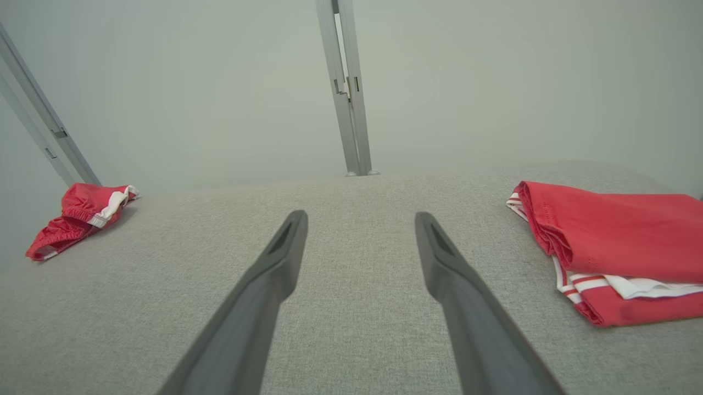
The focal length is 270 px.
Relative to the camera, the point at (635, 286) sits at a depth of 8.1 inches.
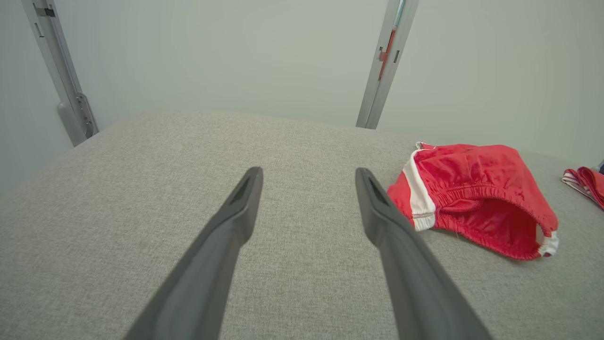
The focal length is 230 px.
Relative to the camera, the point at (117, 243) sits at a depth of 8.1 inches.
